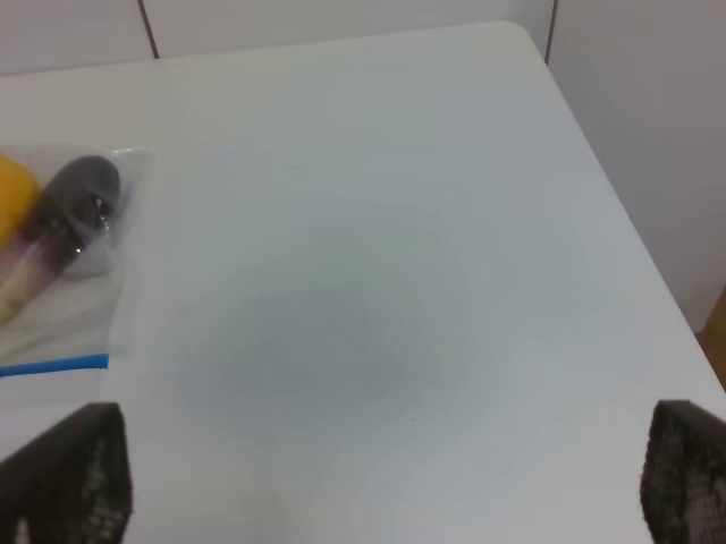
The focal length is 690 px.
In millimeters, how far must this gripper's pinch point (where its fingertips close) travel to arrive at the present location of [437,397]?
267

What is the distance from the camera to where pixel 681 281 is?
3.278ft

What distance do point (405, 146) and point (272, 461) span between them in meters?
0.275

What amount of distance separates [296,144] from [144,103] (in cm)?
14.4

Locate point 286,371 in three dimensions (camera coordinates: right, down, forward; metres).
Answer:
(-0.045, 0.057, 0.397)

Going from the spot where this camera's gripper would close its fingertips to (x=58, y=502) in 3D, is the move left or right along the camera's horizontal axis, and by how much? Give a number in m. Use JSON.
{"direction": "left", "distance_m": 0.045}

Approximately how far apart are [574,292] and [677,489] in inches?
13.07

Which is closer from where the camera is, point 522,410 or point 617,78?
point 522,410

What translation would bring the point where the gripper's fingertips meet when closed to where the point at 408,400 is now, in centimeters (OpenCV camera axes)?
(2.1, 4.1, 26.0)

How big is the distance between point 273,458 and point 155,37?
427 millimetres

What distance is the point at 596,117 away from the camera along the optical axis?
745 millimetres

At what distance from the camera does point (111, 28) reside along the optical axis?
0.611 m

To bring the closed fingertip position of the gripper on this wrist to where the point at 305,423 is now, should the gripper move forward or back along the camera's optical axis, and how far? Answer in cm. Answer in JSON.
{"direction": "forward", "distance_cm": 25.4}

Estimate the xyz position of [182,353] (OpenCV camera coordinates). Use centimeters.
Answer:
(-10.8, 4.7, 40.9)

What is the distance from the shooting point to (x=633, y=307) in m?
0.421

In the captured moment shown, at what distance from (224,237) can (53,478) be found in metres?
0.386

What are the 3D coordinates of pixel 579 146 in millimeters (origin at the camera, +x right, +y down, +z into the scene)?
(162, -96, 529)

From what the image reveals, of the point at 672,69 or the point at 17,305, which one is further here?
the point at 672,69

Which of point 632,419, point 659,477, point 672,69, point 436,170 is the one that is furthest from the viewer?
point 672,69

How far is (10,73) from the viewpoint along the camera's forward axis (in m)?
0.626

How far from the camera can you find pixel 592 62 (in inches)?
27.27

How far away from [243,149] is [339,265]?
0.487 ft

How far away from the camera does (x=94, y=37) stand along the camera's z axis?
0.615 meters

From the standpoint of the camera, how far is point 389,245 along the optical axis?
46.3cm

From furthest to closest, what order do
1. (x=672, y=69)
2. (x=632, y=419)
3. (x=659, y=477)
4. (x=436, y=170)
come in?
(x=672, y=69), (x=436, y=170), (x=632, y=419), (x=659, y=477)

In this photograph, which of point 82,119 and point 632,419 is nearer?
point 632,419

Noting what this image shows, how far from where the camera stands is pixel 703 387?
1.242 ft
